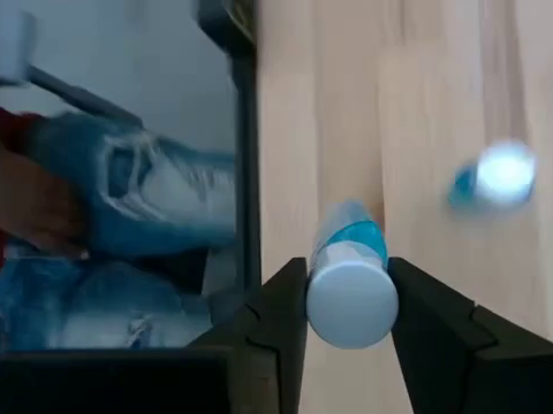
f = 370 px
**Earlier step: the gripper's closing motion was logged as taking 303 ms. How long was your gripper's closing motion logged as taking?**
303 ms

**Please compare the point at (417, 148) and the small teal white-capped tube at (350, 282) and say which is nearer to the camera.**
The small teal white-capped tube at (350, 282)

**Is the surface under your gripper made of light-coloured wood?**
Yes, it looks like light wood.

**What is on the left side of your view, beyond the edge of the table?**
It is a seated person's legs in ripped blue jeans.

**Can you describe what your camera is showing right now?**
A black gripper is around a white-topped teal container above a light wooden surface, with another blurry white and teal object to the right and a person sitting at the left.

